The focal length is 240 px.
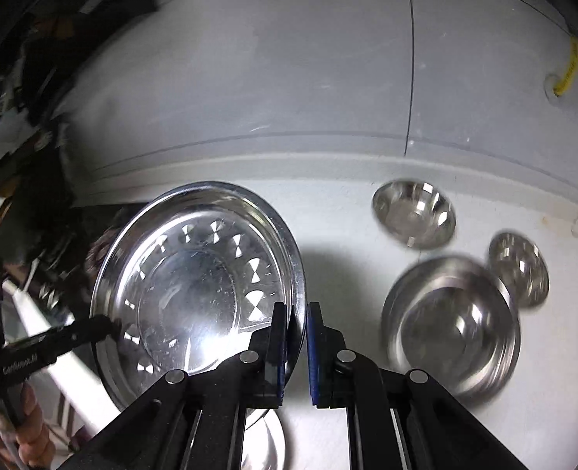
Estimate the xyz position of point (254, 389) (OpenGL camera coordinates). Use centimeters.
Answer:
(-1.0, -4.6, -6.0)

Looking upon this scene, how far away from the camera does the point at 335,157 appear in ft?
1.247

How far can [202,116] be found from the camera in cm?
37.8

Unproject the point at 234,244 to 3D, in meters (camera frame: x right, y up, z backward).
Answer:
(-0.032, -0.005, -0.138)

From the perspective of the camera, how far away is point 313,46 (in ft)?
0.801

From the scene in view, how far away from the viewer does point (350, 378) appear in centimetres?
6.3

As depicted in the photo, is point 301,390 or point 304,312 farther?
point 301,390

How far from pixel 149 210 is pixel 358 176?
0.314m

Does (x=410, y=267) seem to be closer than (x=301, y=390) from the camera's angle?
No

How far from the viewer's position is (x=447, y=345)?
191 millimetres

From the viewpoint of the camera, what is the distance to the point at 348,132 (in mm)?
343

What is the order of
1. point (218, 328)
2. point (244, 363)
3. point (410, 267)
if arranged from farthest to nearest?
point (410, 267), point (218, 328), point (244, 363)

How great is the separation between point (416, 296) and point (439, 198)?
6.45 inches

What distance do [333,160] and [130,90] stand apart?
0.432 m

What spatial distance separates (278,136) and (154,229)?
28.5 centimetres

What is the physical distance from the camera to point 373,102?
0.290 m

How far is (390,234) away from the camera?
0.291 metres

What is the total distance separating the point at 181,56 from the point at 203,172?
0.248 m

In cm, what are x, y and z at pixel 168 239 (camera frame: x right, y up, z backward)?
(-8.9, -0.3, -15.9)

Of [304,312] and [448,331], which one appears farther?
[448,331]

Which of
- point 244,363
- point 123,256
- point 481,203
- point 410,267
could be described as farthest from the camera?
point 481,203

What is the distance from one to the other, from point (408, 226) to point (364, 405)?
28.9 centimetres

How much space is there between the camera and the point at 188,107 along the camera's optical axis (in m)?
0.364
